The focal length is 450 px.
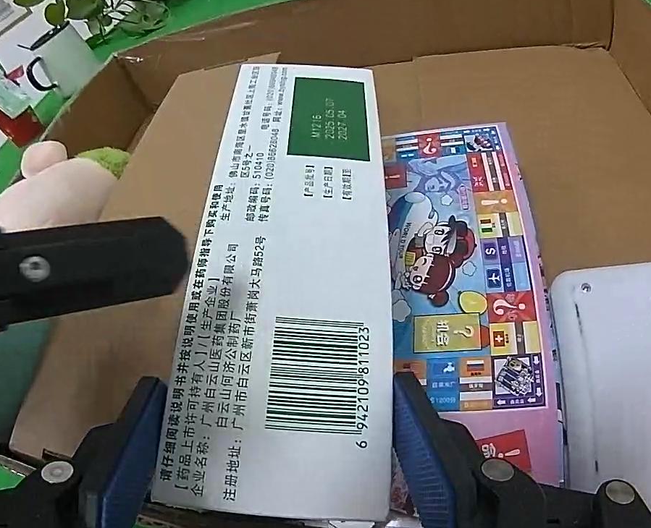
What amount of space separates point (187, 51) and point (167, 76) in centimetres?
3.0

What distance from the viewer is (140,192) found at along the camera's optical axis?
176 millimetres

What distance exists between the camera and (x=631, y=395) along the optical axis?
0.109m

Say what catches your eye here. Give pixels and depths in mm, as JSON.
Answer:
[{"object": "colourful cartoon game board", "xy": [465, 271], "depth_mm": 146}, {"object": "white rounded plastic slab", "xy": [631, 380], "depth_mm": 111}]

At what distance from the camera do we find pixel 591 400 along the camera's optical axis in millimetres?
113

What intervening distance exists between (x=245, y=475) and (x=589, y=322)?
0.114 m

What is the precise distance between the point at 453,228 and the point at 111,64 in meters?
0.304

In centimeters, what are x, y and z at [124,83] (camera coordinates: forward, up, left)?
(31.9, 15.1, 16.3)

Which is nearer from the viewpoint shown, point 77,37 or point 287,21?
point 287,21

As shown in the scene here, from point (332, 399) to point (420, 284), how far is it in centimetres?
5.9

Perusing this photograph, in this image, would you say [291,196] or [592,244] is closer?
[291,196]

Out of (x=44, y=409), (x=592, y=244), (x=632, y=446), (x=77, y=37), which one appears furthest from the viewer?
(x=77, y=37)

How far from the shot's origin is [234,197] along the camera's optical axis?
0.449 feet

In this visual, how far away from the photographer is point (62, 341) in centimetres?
13.8

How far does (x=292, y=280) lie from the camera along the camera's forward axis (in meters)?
0.121

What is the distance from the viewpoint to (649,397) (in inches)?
4.17

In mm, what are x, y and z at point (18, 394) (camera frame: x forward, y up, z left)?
(125, -47, 107)

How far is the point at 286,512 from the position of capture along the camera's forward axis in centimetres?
9.0
